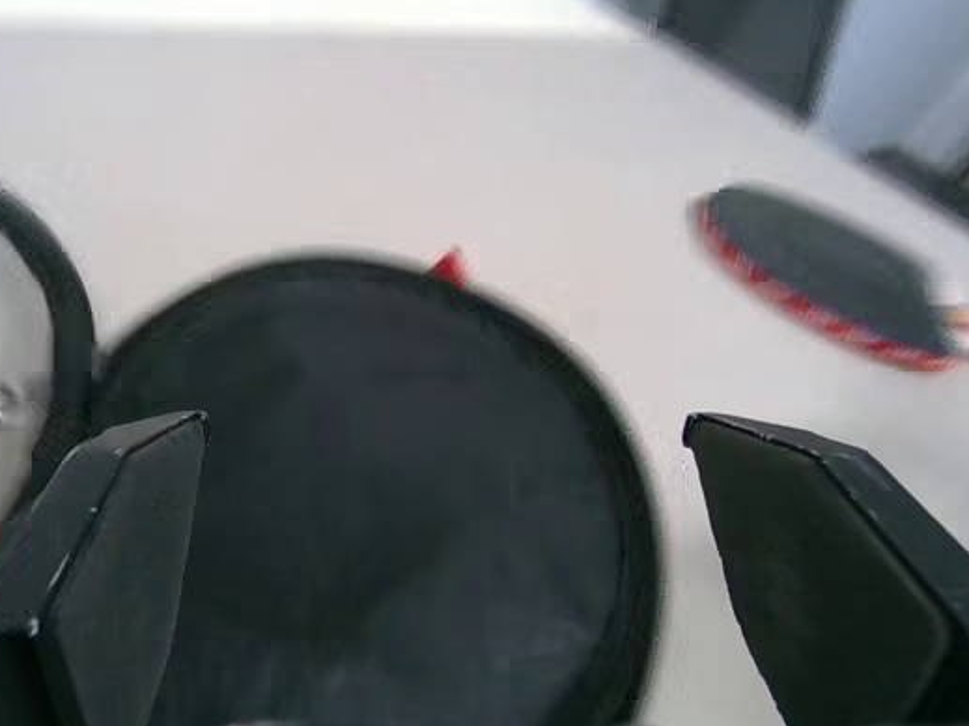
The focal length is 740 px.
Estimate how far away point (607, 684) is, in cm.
19.3
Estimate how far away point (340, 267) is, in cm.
27.3
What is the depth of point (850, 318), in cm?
40.8
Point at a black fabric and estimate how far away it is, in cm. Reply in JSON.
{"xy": [766, 239], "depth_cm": 45.7}
